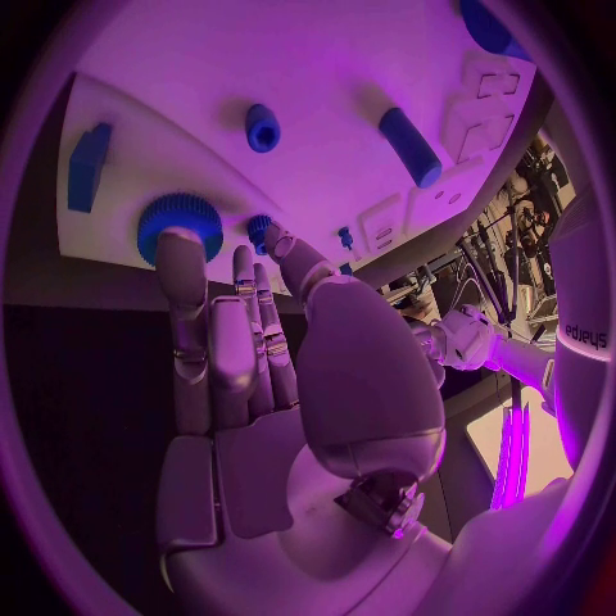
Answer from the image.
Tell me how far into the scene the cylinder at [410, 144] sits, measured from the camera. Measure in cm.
6.2 centimetres
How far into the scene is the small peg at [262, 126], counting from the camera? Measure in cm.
4.8 centimetres
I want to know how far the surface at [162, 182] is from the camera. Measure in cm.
6.7 centimetres
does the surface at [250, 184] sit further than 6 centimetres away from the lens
Yep
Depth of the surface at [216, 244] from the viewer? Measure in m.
0.117 metres
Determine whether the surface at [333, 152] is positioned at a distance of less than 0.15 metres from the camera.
Yep
